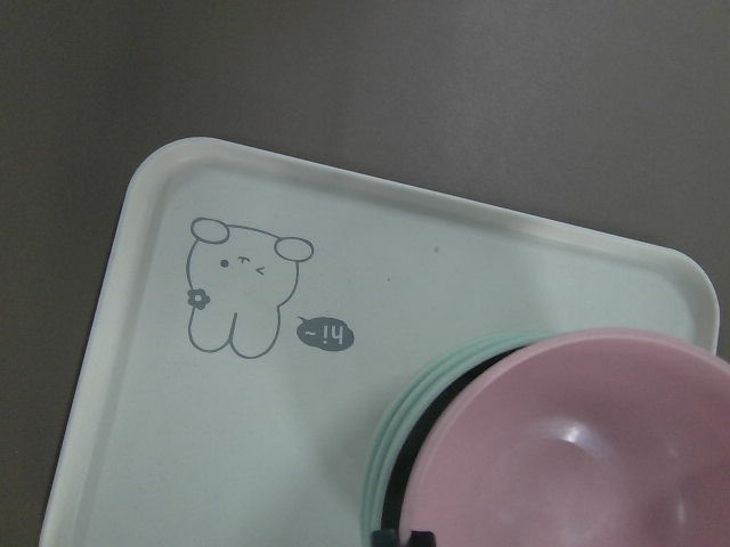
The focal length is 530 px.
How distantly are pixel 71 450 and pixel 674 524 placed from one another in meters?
0.250

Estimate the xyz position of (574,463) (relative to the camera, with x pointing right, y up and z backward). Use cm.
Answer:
(8.4, -7.5, -21.3)

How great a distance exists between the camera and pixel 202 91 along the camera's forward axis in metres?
0.261

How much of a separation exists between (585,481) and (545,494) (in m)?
0.017

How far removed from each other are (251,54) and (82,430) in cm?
19.5

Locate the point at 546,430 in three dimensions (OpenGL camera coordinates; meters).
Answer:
(0.072, -0.061, -0.211)

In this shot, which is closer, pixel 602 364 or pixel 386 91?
pixel 602 364

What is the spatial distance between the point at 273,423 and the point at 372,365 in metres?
0.054

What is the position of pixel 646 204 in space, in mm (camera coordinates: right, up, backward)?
(155, 40, -292)

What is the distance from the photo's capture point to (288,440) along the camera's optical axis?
0.824ft

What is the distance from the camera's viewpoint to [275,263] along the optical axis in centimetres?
25.7

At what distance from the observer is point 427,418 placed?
0.625ft

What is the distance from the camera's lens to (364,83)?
0.898 ft

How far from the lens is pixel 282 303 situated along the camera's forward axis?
256 millimetres

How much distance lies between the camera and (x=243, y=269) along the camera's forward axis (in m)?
0.255

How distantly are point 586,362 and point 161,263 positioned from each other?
0.618 ft

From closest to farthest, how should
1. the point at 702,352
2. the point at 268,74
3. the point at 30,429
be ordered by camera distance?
1. the point at 702,352
2. the point at 30,429
3. the point at 268,74

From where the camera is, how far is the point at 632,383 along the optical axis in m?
0.191

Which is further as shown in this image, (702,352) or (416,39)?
(416,39)

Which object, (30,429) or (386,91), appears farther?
(386,91)

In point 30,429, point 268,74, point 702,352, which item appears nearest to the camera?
point 702,352

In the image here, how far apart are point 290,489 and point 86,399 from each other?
0.330 ft

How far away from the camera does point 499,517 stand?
0.209 metres
